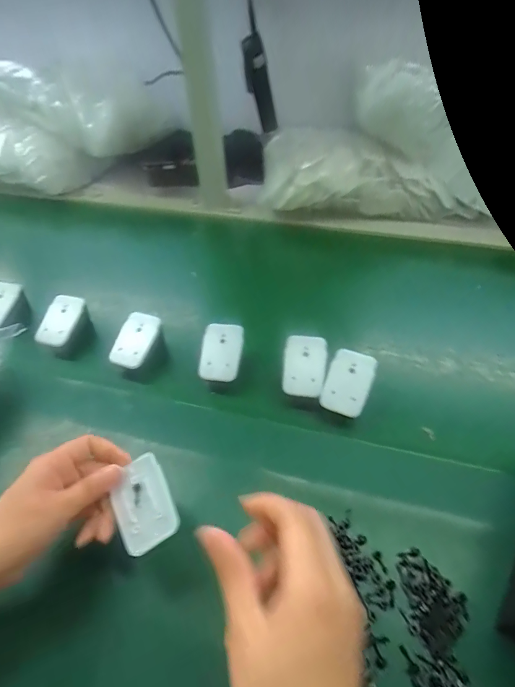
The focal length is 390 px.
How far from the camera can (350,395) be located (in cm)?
39.1

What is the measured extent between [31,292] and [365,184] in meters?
0.801

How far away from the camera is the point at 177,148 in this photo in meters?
0.743

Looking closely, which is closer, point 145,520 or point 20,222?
point 145,520

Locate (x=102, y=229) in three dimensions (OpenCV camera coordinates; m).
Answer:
(-0.307, -0.226, 0.770)

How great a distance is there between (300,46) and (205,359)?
1.827 ft

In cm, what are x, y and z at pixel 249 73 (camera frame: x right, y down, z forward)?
(-1.2, -43.0, 62.0)

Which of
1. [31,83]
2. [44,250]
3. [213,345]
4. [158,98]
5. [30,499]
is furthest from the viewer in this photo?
[44,250]

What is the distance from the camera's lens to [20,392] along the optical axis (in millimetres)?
433

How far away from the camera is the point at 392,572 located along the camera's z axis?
30.7cm

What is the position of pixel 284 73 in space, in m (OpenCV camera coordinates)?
(0.046, -0.459, 0.661)

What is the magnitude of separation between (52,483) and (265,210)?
1.645ft

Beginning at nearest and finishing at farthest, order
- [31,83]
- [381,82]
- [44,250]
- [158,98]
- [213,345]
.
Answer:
[213,345]
[381,82]
[31,83]
[158,98]
[44,250]

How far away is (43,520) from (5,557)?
0.029m

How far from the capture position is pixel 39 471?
0.285 m

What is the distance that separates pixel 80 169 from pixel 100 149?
55 millimetres

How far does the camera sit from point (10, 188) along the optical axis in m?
0.711

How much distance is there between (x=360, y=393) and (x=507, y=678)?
8.98 inches

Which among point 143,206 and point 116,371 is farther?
point 143,206

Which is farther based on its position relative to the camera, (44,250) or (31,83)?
(44,250)

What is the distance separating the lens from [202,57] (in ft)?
1.704

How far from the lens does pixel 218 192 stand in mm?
701

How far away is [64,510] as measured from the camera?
0.277m
